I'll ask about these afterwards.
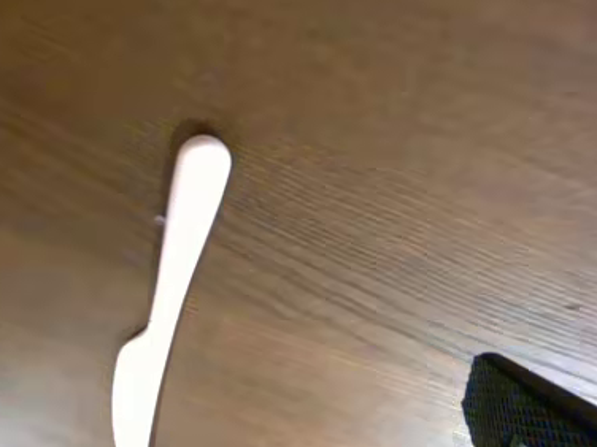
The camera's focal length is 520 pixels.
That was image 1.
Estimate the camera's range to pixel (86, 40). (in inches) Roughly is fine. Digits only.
8

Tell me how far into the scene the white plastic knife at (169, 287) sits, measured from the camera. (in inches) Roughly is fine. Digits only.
9

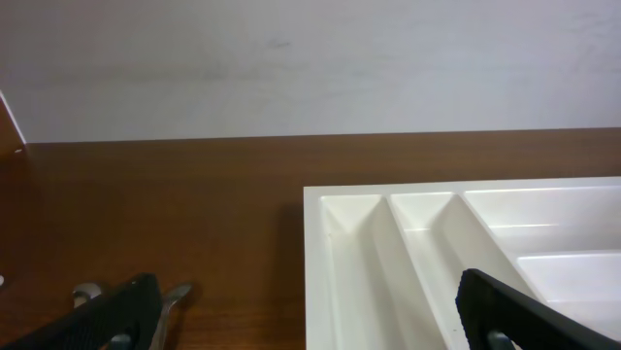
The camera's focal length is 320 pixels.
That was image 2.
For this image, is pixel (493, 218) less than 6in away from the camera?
no

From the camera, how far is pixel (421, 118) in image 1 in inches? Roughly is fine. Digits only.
9

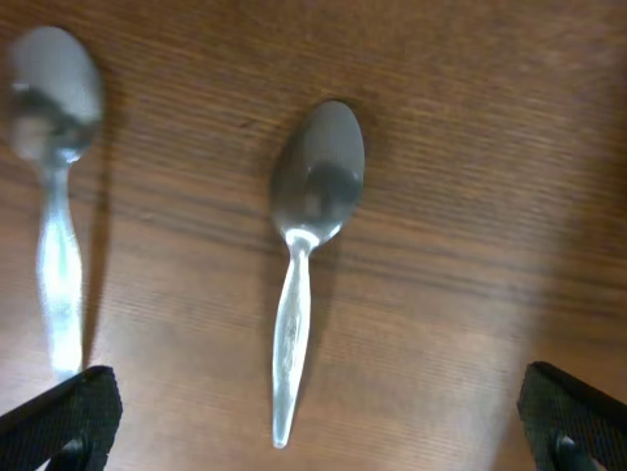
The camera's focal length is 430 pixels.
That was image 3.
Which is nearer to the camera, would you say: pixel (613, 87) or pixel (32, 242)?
pixel (613, 87)

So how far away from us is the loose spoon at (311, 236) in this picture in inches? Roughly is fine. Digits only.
5

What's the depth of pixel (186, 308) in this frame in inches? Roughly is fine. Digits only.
6

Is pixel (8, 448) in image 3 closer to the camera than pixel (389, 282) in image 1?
yes

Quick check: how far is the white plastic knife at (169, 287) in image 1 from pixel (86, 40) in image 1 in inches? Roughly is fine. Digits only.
5

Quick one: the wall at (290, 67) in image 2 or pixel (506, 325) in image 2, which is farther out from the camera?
wall at (290, 67) in image 2

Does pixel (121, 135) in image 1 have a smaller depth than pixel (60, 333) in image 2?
no

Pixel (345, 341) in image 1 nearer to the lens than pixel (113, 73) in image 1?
no

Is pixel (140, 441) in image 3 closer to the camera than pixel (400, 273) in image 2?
yes

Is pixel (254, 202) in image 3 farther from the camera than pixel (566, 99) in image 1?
no

